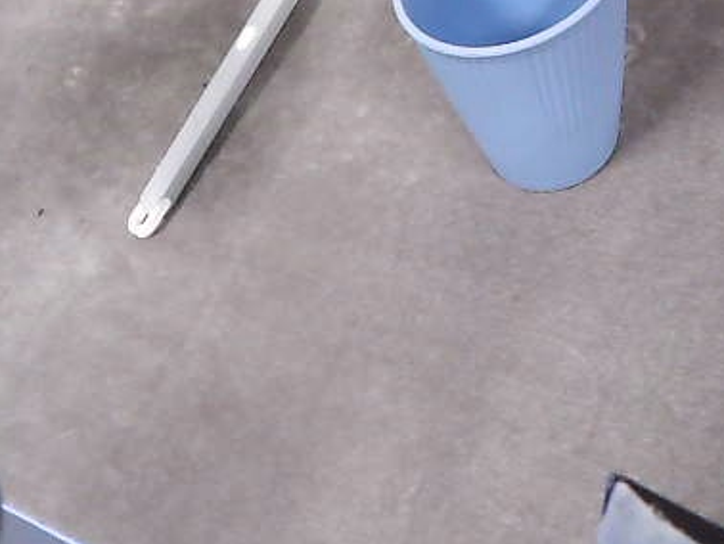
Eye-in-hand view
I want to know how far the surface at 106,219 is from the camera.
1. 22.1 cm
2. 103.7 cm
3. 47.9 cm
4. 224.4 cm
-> 3
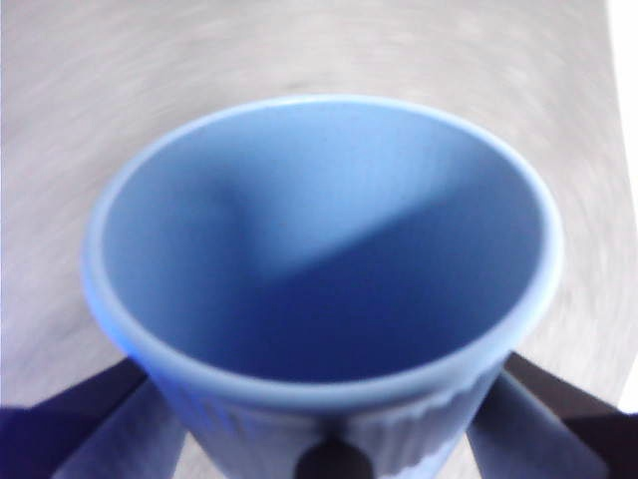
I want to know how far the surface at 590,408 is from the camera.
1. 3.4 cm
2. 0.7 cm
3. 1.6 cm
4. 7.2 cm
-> 4
